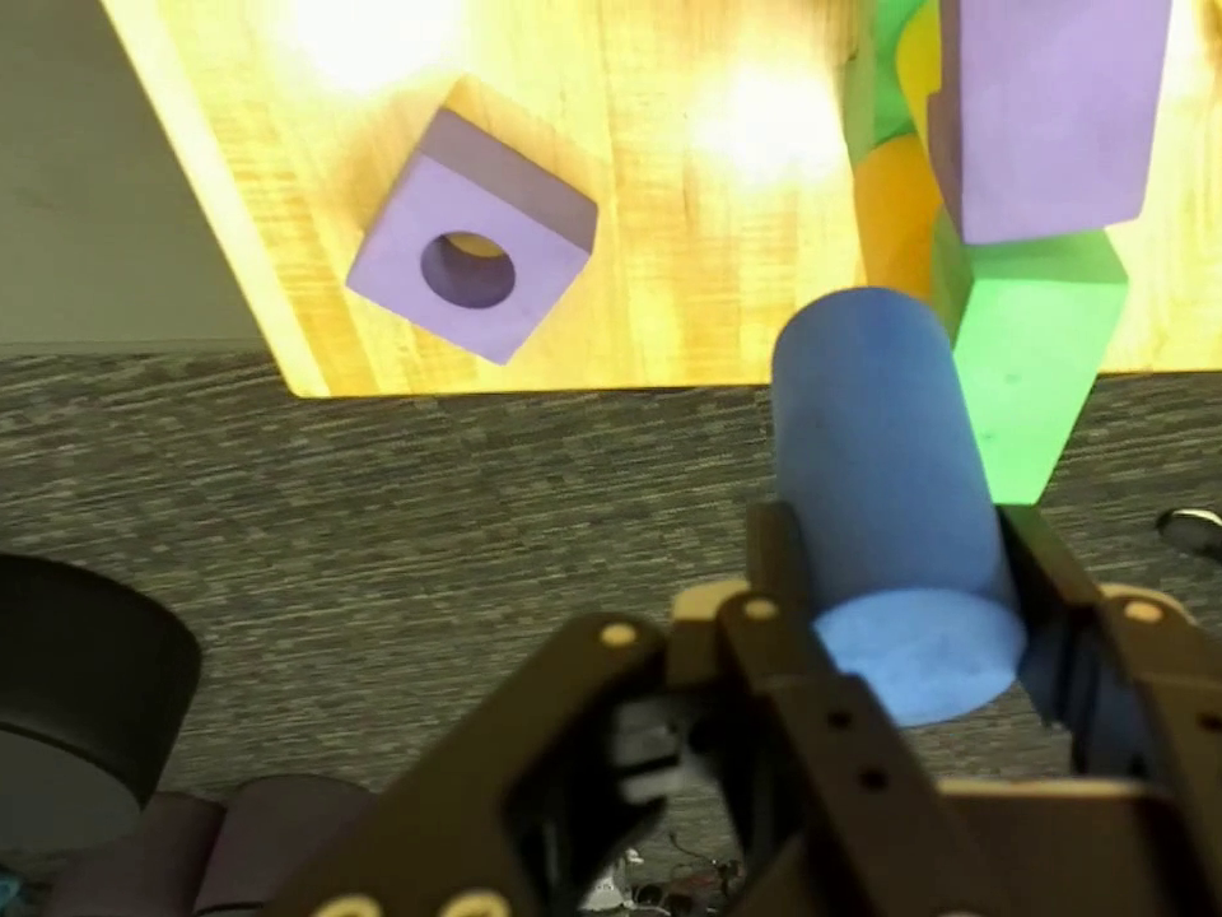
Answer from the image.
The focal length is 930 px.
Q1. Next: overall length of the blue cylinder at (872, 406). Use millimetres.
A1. 87

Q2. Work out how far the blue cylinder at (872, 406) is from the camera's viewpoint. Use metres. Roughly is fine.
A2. 0.17

